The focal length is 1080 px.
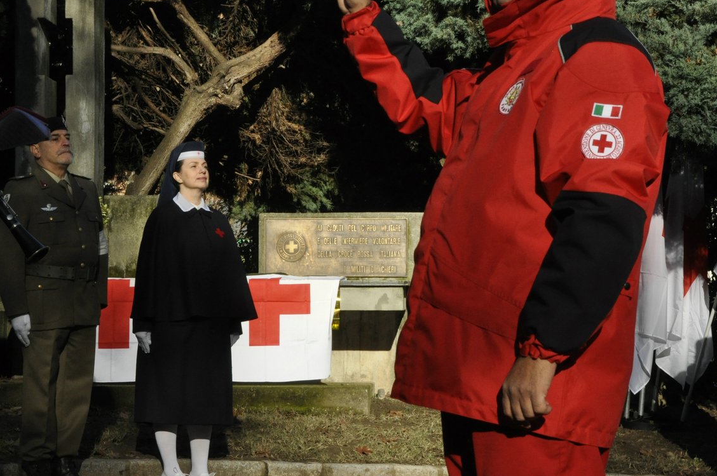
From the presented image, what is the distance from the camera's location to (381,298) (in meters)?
10.4

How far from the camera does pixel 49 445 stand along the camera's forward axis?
681 centimetres

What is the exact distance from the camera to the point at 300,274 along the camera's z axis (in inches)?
420

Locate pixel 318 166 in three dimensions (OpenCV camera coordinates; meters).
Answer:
(-0.53, -0.94, 14.15)

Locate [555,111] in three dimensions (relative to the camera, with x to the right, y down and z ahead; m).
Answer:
(0.45, -0.29, 2.49)

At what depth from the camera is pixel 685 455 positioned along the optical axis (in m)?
8.33

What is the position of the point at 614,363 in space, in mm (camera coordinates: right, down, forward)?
(611, 300, 2580)

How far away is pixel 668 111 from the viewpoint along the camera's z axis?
2.64m

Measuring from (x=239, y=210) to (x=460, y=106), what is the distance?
12.0 m

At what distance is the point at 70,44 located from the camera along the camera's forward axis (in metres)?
10.9

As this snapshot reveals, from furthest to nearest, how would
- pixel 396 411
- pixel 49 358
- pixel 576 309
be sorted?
1. pixel 396 411
2. pixel 49 358
3. pixel 576 309

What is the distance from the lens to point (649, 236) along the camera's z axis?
9160 mm

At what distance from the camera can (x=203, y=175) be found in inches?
293

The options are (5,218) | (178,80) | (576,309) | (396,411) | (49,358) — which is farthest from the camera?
(178,80)

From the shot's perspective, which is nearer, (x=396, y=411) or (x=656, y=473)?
(x=656, y=473)

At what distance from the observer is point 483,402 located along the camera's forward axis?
2.52 m

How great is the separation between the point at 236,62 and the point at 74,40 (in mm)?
2554

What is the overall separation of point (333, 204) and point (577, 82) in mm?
11834

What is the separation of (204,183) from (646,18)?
12.9ft

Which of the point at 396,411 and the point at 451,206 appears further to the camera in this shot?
the point at 396,411

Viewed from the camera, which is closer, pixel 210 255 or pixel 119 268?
pixel 210 255

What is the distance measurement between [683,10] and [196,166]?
4222 millimetres

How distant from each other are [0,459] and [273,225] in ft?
13.5
